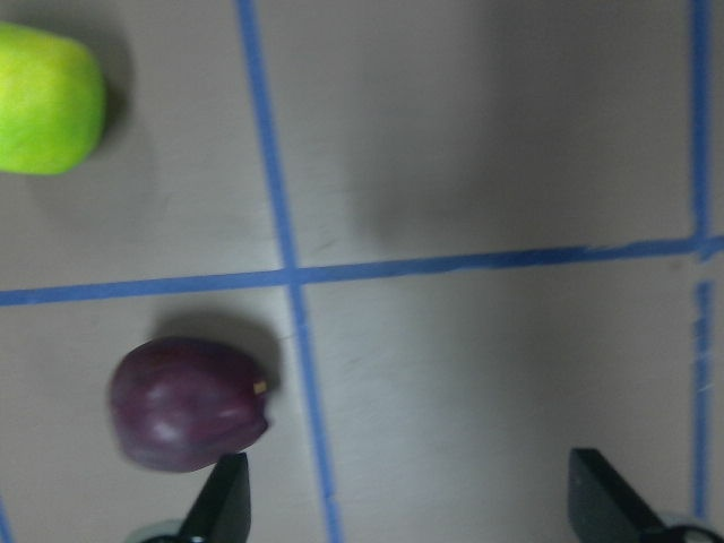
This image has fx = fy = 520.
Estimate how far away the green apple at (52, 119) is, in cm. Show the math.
Actual size ~ 6.7 cm
Edge pixels: (52, 34), (52, 173)
Size in the image = 173 - 34 = 139 px
Distance from the camera = focal length * actual size / size in the image = 520 * 6.7 / 139 = 25.1 cm
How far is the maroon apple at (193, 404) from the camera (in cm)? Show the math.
Actual size ~ 8.1 cm
Edge pixels: (110, 404), (264, 404)
Size in the image = 264 - 110 = 154 px
Distance from the camera = focal length * actual size / size in the image = 520 * 8.1 / 154 = 27.4 cm
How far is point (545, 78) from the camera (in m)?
0.287
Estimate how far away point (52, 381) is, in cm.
34.6
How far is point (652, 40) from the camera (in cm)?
27.9
